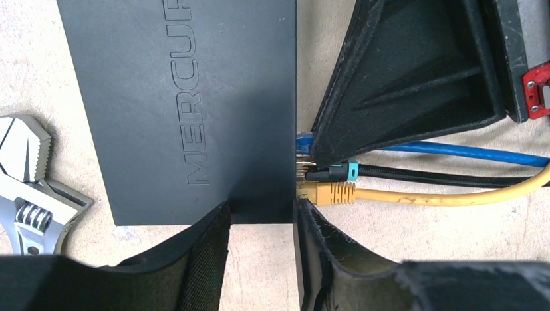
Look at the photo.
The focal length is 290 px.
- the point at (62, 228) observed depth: 16.9 centimetres
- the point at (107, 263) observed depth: 19.3 centimetres
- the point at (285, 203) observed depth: 15.0 centimetres
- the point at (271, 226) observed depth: 18.5 centimetres
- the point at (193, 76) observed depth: 12.9 centimetres
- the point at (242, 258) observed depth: 19.2 centimetres
